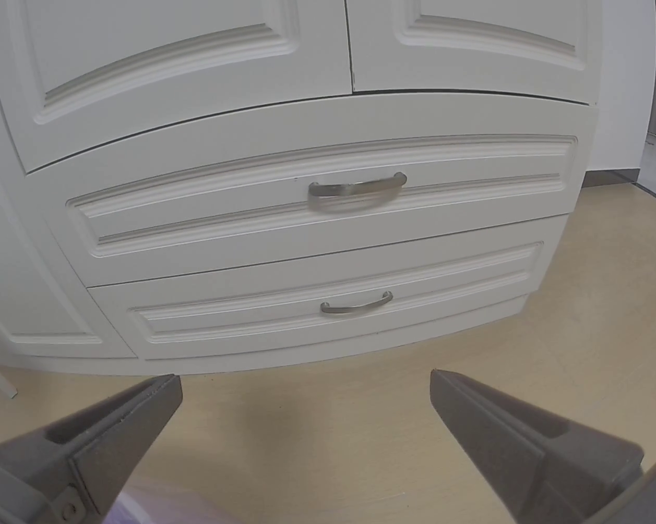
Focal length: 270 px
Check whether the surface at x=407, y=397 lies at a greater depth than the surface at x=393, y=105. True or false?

true

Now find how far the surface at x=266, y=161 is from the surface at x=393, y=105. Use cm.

around 14.2 cm

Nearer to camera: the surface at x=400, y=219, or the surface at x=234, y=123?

the surface at x=234, y=123

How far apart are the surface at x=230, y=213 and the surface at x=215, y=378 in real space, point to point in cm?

around 36.5 cm

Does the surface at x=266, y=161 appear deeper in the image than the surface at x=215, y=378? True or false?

false

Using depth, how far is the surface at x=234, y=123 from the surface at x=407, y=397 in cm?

around 48.6 cm

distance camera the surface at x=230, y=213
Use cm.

around 28.5 cm

